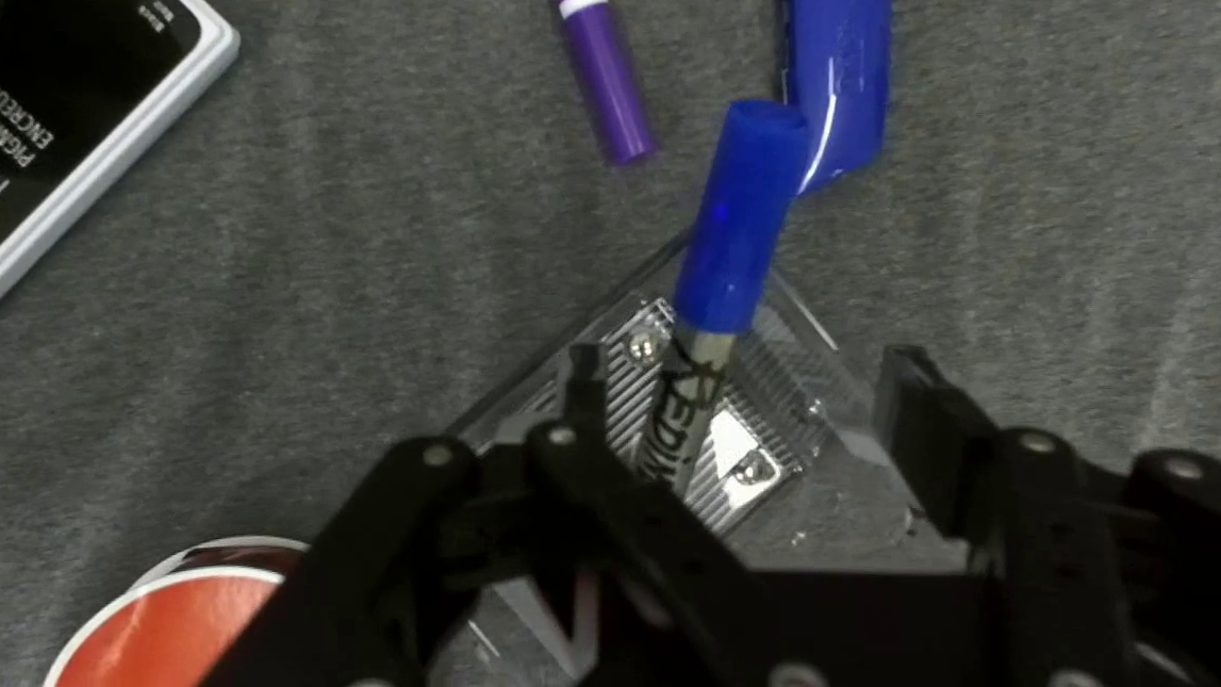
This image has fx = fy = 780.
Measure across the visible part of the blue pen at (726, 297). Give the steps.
Actual span ≈ 1.6 cm
Edge pixels: (677, 283), (756, 306)
Span in the image = sqrt((756 - 677)^2 + (306 - 283)^2) = 82 px
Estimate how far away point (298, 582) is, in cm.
8.9
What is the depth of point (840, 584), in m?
0.094
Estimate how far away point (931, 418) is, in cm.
14.3
